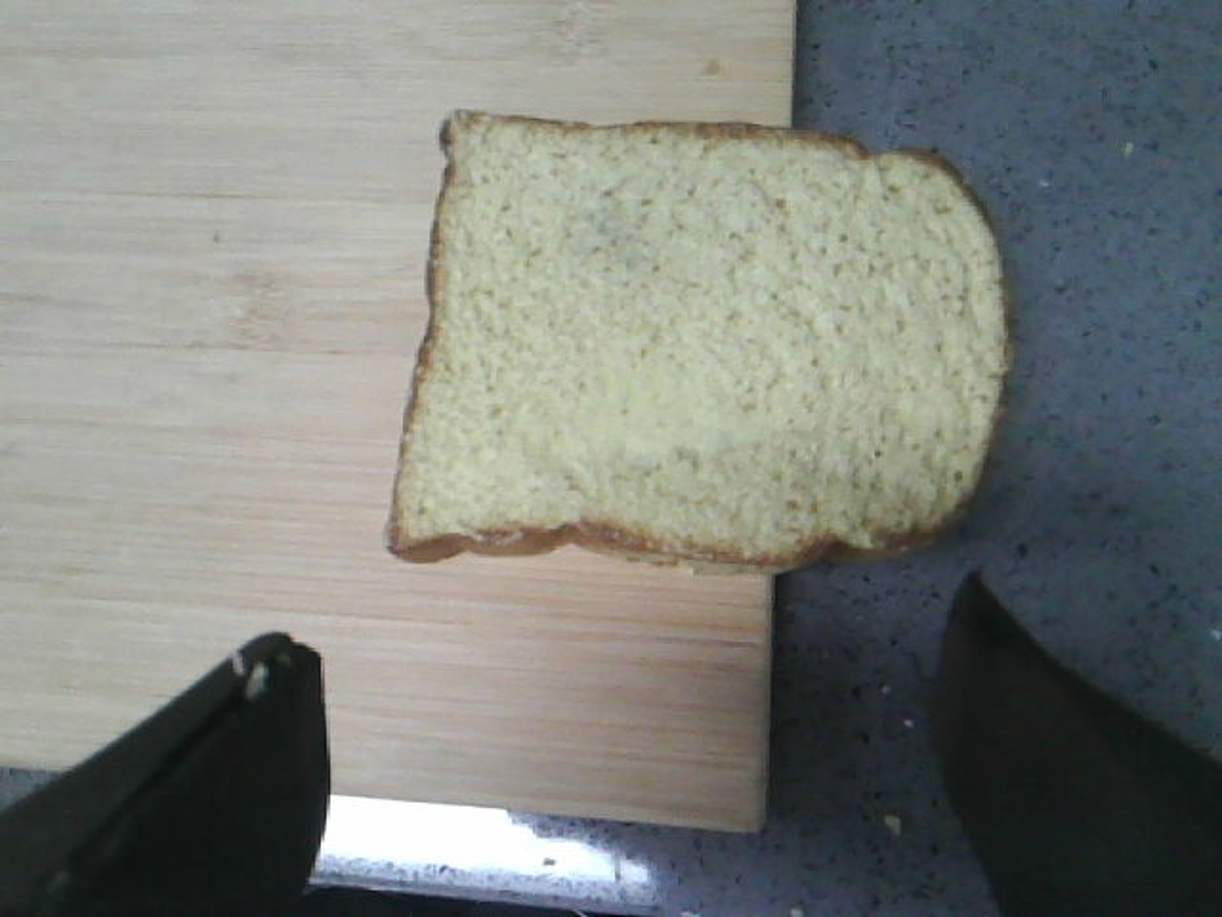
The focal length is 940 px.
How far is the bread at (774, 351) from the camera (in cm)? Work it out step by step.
Actual span ≈ 13.8 cm
Edge pixels: (426, 335), (1006, 363)
Apparent span = √((1006 - 426)² + (363 - 335)²) = 581 px
Depth = focal length × actual span / apparent span = 940 × 13.8 / 581 = 22.3 cm
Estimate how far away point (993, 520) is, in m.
0.240
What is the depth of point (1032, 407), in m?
0.247
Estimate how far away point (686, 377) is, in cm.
22.3
